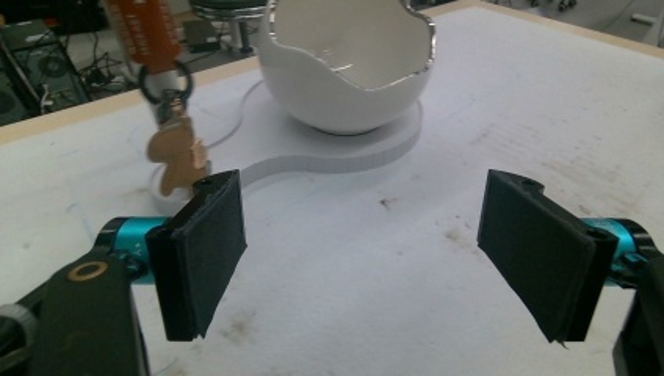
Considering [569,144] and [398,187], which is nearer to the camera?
[398,187]

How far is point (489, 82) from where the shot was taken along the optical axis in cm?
38.9

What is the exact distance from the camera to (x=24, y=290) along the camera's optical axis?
0.19m

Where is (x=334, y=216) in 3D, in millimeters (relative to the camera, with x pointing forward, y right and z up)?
(234, 3, -21)

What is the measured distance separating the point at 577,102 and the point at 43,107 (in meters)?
1.54

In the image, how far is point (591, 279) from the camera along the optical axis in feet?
0.22

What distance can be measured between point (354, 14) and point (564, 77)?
11.13 inches

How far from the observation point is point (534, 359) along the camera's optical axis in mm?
167

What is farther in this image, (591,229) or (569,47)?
(569,47)

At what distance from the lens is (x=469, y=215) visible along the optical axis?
23.8 centimetres

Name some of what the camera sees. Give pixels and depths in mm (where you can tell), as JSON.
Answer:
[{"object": "keychain", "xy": [173, 148], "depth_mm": 192}, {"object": "egg-shaped white bowl", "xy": [345, 66]}]

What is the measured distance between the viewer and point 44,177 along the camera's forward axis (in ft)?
0.84

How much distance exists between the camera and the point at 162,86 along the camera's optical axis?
0.18m

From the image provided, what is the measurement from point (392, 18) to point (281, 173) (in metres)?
0.16

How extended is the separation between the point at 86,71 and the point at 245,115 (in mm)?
1818

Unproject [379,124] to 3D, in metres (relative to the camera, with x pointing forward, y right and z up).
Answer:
(0.261, 0.038, 0.048)

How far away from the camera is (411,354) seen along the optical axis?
6.60 inches

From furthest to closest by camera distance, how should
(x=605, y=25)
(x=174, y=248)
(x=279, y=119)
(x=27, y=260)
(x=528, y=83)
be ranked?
(x=605, y=25) > (x=528, y=83) > (x=279, y=119) > (x=27, y=260) > (x=174, y=248)
